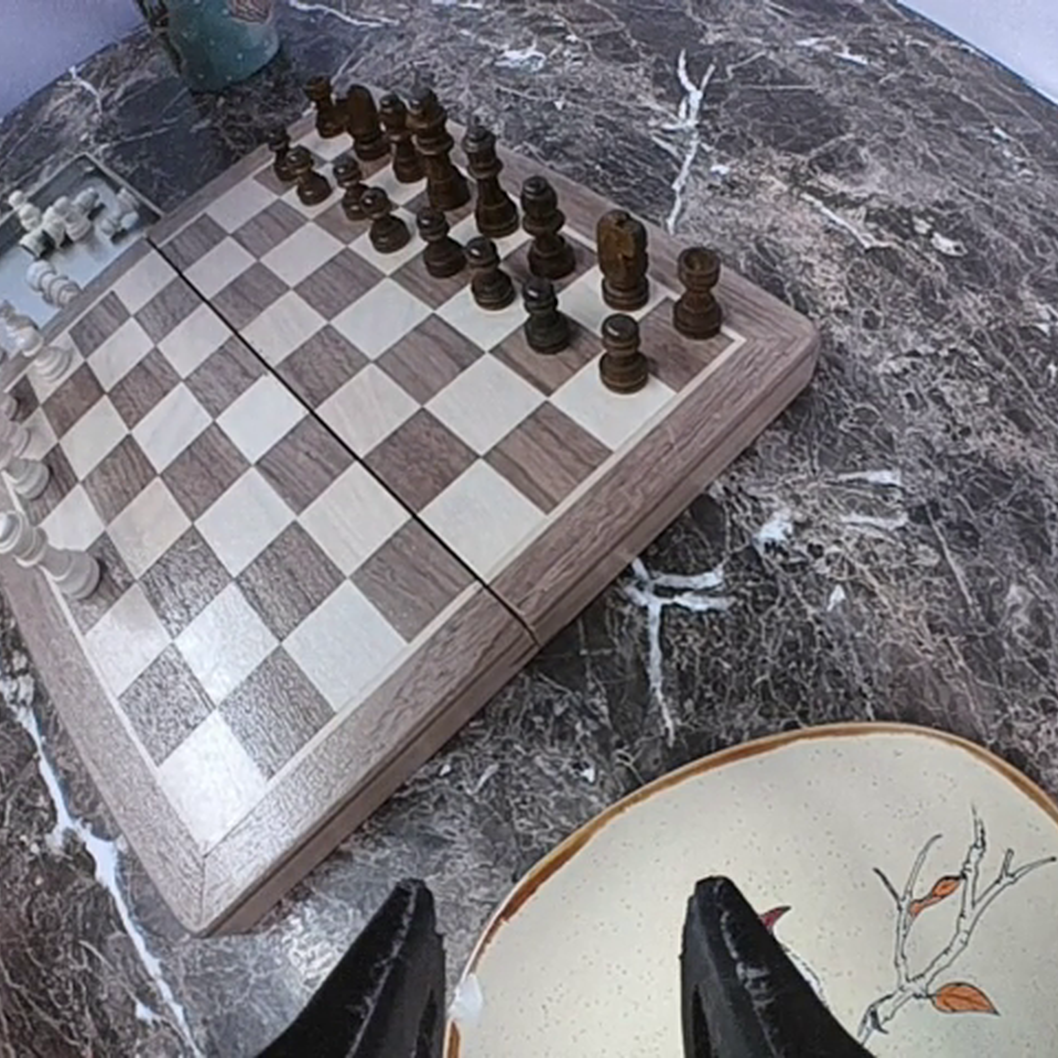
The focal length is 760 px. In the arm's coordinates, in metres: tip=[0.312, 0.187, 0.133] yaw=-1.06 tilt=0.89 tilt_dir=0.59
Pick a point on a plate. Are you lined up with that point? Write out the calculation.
Plate: at (929, 891)
Where the gripper would land if lowered straight down: (603, 890)
Error right in the picture ≈ 0.093 m
Error up in the picture ≈ -0.008 m
Picture right, in the arm's axes = (cos(yaw), sin(yaw)) = (cos(-1.06), sin(-1.06)) = (0.489, -0.872)
Picture up, in the arm's axes = (-sin(yaw), cos(yaw)) = (0.872, 0.489)
Move = error right × picture right + error up × picture up = 0.093 × (0.489, -0.872) + (-0.008) × (0.872, 0.489) = (0.039, -0.085) m
New position = tip + move = (0.312, 0.187) + (0.039, -0.085) = (0.351, 0.102) m
Length of the move = √(0.039² + (-0.085)²) = 0.094 m
Lined up (within 0.02 m)? 0.094 ≥ 0.02, so no
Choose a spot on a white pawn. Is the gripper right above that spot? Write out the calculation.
White pawn: at (73, 571)
Where the gripper would land if lowered straight down: (603, 890)
Error right in the picture ≈ -0.183 m
Error up in the picture ≈ 0.092 m
Picture right, in the arm's axes = (cos(yaw), sin(yaw)) = (cos(-1.06), sin(-1.06)) = (0.489, -0.872)
Picture up, in the arm's axes = (-sin(yaw), cos(yaw)) = (0.872, 0.489)
Move = error right × picture right + error up × picture up = -0.183 × (0.489, -0.872) + 0.092 × (0.872, 0.489) = (-0.009, 0.205) m
New position = tip + move = (0.312, 0.187) + (-0.009, 0.205) = (0.303, 0.392) m
Length of the move = √((-0.009)² + 0.205²) = 0.205 m
Lined up (within 0.02 m)? 0.205 ≥ 0.02, so no
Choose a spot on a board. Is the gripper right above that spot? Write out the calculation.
Board: at (342, 501)
Where the gripper would land if lowered straight down: (603, 890)
Error right in the picture ≈ -0.083 m
Error up in the picture ≈ 0.119 m
Picture right, in the arm's axes = (cos(yaw), sin(yaw)) = (cos(-1.06), sin(-1.06)) = (0.489, -0.872)
Picture up, in the arm's axes = (-sin(yaw), cos(yaw)) = (0.872, 0.489)
Move = error right × picture right + error up × picture up = -0.083 × (0.489, -0.872) + 0.119 × (0.872, 0.489) = (0.063, 0.131) m
New position = tip + move = (0.312, 0.187) + (0.063, 0.131) = (0.375, 0.318) m
Length of the move = √(0.063² + 0.131²) = 0.145 m
Lined up (within 0.02 m)? 0.145 ≥ 0.02, so no
